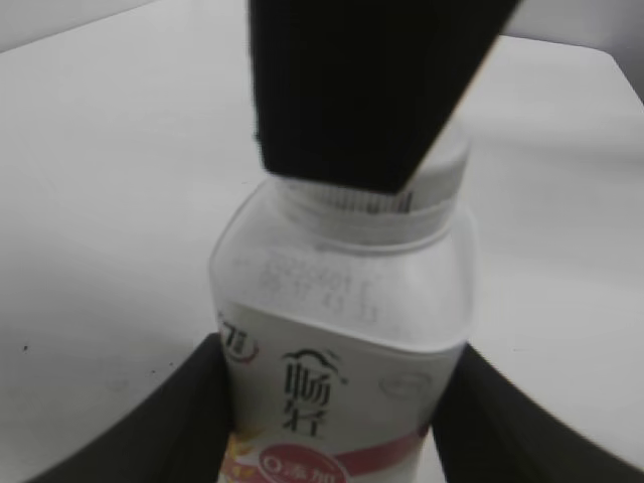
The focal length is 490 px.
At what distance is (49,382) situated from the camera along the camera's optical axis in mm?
177

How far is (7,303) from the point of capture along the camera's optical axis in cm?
20.7

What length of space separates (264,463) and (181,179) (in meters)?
0.221

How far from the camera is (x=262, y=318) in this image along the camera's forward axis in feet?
0.282

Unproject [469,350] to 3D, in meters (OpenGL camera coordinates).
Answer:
(0.032, -0.027, -0.106)

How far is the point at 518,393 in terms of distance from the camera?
89 millimetres

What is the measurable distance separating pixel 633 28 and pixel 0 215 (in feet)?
2.233

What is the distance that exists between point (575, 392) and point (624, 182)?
20.3 centimetres

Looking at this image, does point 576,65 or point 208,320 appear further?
point 576,65

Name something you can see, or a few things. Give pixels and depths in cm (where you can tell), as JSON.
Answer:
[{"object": "label", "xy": [338, 347], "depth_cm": 8.5}, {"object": "cap", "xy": [353, 203]}]

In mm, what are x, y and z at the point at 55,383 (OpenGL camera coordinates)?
(-94, -56, -177)

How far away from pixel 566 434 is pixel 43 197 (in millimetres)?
278

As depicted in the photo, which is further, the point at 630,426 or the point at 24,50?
the point at 24,50

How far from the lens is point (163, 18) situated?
61.5 centimetres

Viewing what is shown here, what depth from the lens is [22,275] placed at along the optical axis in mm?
222

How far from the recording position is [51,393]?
0.174m

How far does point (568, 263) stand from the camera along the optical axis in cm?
25.5

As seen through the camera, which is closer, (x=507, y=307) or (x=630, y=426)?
(x=630, y=426)
